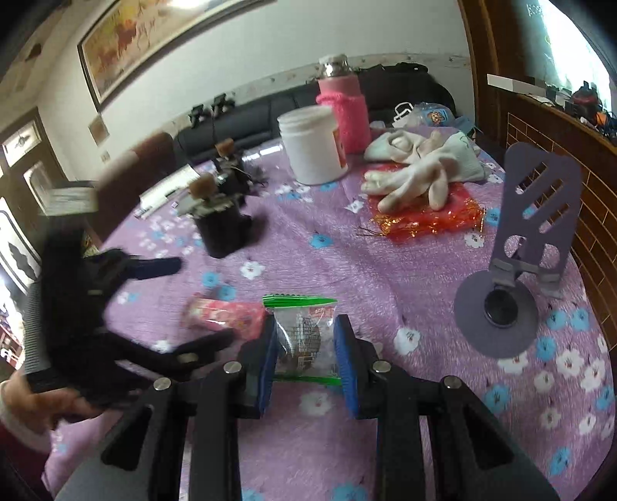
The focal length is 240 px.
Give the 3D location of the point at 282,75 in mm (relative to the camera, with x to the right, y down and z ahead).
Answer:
(-159, -1180, 1180)

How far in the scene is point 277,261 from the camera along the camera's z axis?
240 millimetres

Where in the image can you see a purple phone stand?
[516, 254]

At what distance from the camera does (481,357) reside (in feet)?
0.397

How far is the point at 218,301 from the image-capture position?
0.203 metres

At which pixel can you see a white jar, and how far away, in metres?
(312, 146), 0.294 metres

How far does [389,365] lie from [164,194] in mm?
650

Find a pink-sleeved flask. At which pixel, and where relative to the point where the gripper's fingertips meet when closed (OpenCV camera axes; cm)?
[343, 104], offset (5.6, -28.0, 18.4)

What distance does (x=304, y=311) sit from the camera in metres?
0.118

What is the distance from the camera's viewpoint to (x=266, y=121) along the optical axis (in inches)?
47.19

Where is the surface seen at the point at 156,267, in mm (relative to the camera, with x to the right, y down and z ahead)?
(-137, 8, 185)

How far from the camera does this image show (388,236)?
21.7cm

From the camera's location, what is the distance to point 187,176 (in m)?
0.575

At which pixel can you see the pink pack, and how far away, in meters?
(228, 316), 0.190 meters

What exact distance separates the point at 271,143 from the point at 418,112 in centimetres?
84.2

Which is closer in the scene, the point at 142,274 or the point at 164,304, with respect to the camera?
the point at 142,274

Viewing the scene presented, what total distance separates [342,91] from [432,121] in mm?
716

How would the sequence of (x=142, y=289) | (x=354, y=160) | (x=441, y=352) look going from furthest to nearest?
(x=354, y=160) → (x=142, y=289) → (x=441, y=352)

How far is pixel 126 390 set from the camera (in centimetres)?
8.4

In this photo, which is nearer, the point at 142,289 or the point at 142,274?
the point at 142,274

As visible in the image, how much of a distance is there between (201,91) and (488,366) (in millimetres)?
1948
